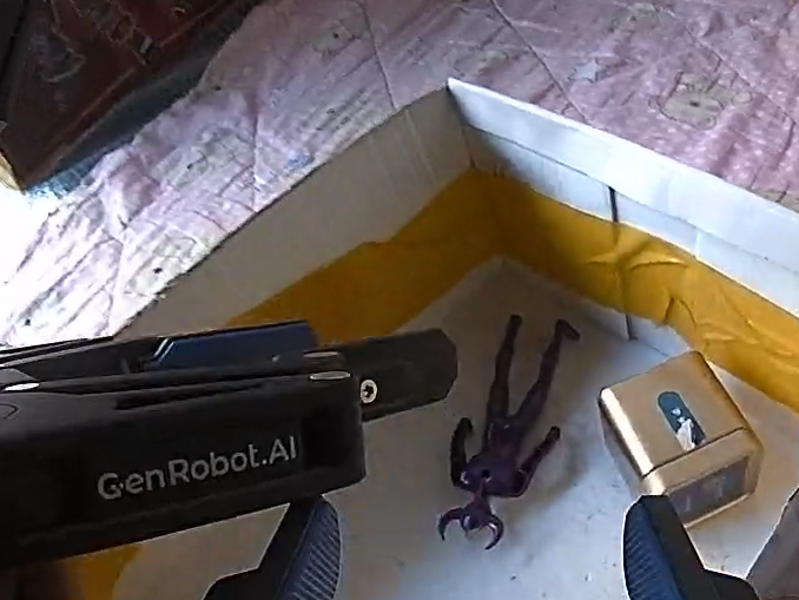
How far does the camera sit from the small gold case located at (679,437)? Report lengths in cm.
25.8
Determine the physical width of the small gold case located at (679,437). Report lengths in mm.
49
